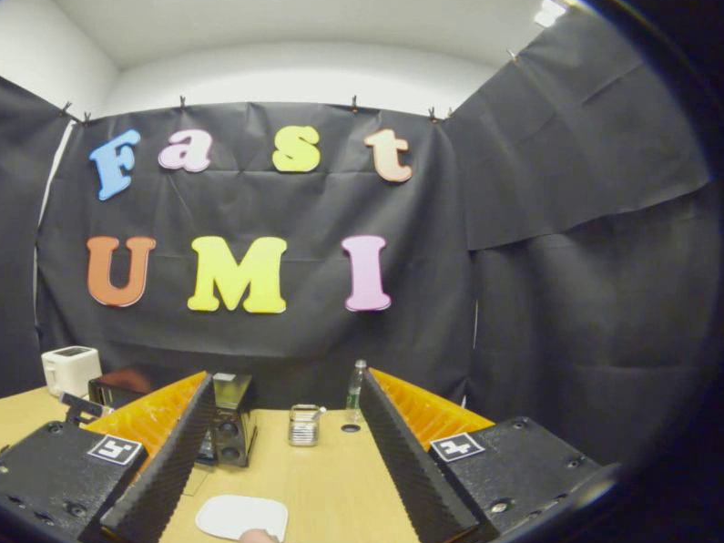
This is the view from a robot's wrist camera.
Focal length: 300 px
1. Say the depth of the point at (152, 203).
35.9 inches
2. I need to know: is the point at (107, 278) nearer the camera than the point at (171, 183) is? (Y/N)
Y
3. Ranking the point at (74, 314) and the point at (57, 374) by distance from the camera, which comes out farther?
the point at (74, 314)
4. Please report the distance between the lens and the point at (299, 158).
44.8 inches
5. Is the point at (308, 224) less than 20 inches out from the lens? (Y/N)
N
